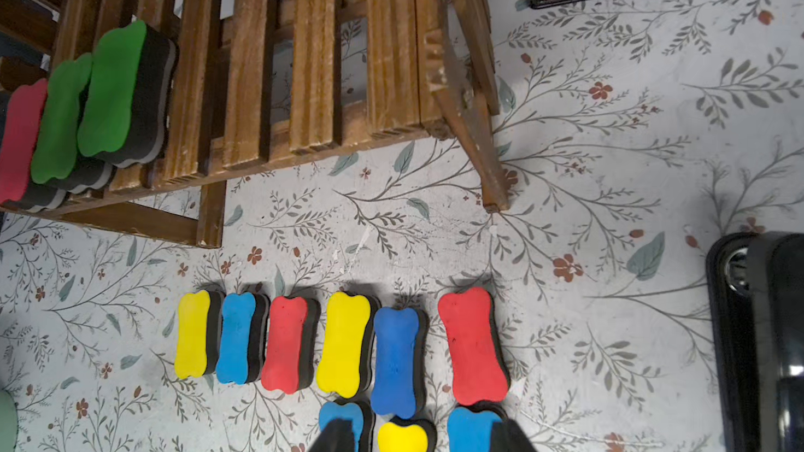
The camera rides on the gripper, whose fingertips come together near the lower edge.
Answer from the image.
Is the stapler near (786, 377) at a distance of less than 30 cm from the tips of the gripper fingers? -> yes
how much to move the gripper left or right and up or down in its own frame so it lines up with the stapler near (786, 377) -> 16.7 cm to the right / 4.6 cm down
